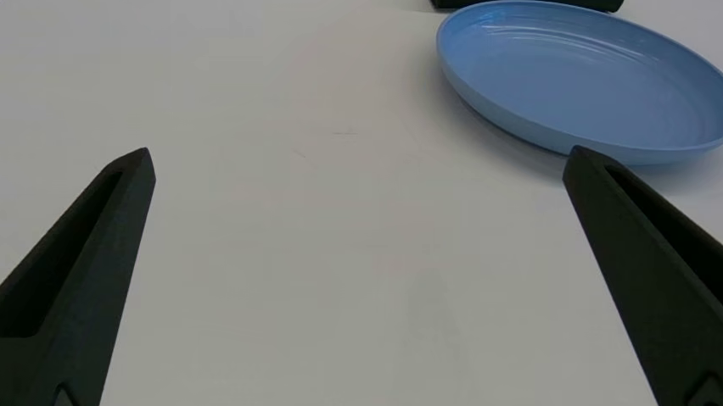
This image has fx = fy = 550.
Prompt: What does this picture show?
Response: A wrist-camera view of a pale tabletop with a blue plate at the upper right and two black gripper fingers at the sides.

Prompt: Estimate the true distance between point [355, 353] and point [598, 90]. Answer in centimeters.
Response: 28.3 centimetres.

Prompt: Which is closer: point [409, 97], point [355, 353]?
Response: Point [355, 353].

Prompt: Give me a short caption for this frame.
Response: Blue plate on a white tabletop

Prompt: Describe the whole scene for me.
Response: Two dark gripper fingers reach in from the left and right edges over a plain, off-white surface. A shallow blue plate with nothing on it sits at the upper right, cut off by the frame edge. Part of a black object shows behind it at the top.

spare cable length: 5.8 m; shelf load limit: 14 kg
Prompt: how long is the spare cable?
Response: 5.8 m

